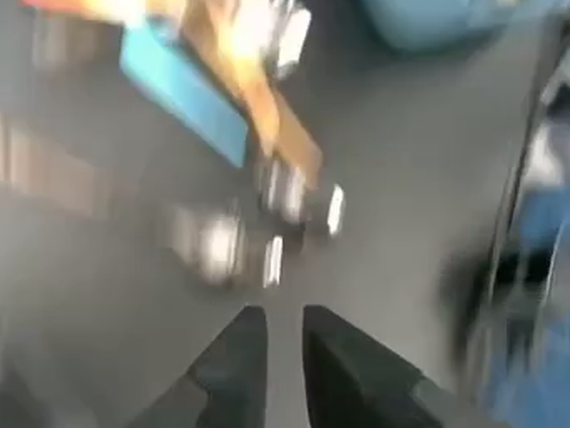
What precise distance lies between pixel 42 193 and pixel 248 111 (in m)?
0.131

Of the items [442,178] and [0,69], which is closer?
[0,69]

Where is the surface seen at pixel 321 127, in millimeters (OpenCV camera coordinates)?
(23, -56, 359)

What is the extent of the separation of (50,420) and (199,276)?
0.102 meters

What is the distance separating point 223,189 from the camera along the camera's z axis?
31.2cm

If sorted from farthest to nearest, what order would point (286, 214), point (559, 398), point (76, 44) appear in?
point (559, 398), point (286, 214), point (76, 44)

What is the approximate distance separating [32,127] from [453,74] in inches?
12.37

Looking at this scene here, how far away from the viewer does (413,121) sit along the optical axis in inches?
15.78

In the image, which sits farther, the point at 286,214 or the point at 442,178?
the point at 442,178

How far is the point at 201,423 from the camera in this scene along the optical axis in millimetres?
59

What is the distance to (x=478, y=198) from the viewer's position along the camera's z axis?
1.360ft

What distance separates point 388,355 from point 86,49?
26.7 cm

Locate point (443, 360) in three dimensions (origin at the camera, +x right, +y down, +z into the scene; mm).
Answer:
(102, 96, 361)

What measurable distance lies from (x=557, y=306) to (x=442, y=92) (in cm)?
17.4

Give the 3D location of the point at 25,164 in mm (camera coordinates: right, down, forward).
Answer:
(-130, -25, 261)

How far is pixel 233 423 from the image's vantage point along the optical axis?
0.195ft

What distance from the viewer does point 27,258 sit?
250mm

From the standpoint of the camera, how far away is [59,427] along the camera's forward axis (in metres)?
0.239

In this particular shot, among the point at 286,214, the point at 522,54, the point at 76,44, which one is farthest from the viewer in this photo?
the point at 522,54

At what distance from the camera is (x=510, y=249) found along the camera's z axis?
16.26 inches

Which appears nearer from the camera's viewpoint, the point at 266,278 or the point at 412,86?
the point at 266,278

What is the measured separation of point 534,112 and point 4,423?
44.7 cm

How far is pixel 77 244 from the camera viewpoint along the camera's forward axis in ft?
0.863
